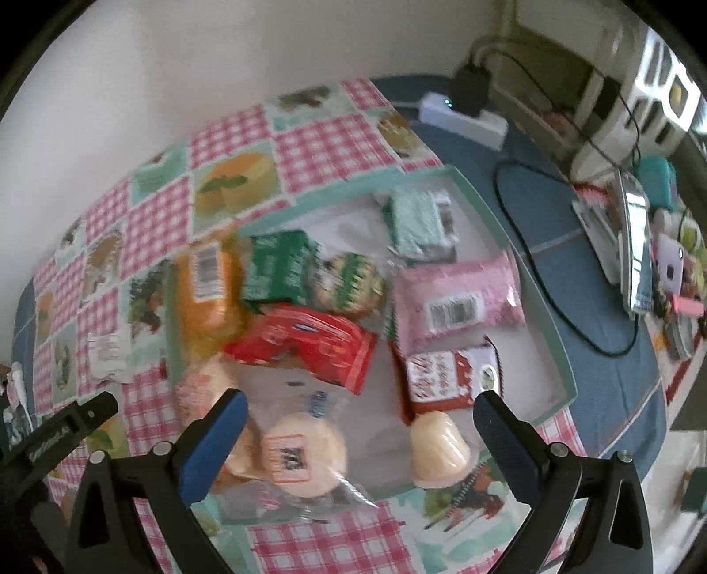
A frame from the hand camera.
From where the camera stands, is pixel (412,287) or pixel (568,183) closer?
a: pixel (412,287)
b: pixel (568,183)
a
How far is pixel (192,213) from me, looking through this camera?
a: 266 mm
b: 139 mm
a
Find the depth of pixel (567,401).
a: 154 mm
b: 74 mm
a
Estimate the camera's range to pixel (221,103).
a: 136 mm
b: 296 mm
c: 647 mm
b
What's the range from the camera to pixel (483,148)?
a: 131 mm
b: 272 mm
b
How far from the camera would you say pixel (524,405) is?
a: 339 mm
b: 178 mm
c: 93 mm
b
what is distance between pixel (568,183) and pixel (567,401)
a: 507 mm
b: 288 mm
b
